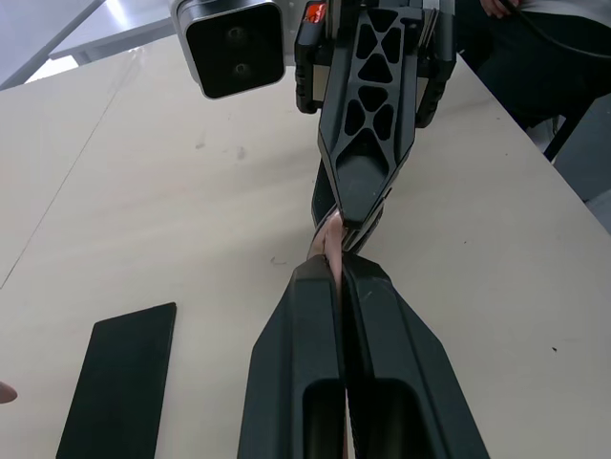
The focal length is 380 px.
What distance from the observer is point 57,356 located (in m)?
0.24

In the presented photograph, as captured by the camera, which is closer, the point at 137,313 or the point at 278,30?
the point at 278,30

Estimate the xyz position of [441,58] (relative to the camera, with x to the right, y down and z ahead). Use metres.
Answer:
(0.046, -0.058, 0.127)

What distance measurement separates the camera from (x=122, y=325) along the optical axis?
239mm

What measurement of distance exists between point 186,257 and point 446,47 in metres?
0.21

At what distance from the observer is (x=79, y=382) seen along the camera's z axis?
216 millimetres

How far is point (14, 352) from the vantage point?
25.2cm

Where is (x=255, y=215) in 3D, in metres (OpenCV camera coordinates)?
(-0.037, -0.011, 0.281)

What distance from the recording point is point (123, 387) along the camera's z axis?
206 mm

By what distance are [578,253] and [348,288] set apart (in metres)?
0.18

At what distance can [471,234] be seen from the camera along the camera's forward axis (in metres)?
0.22

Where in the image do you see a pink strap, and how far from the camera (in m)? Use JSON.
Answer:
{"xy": [329, 234], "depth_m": 0.094}

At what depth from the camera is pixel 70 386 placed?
0.22 meters

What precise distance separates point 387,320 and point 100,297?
257mm

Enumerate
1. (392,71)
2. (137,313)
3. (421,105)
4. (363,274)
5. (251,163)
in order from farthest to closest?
(251,163) > (137,313) > (421,105) > (392,71) > (363,274)

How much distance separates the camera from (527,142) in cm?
26.1

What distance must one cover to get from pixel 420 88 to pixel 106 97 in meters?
0.57

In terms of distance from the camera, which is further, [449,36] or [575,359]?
[575,359]
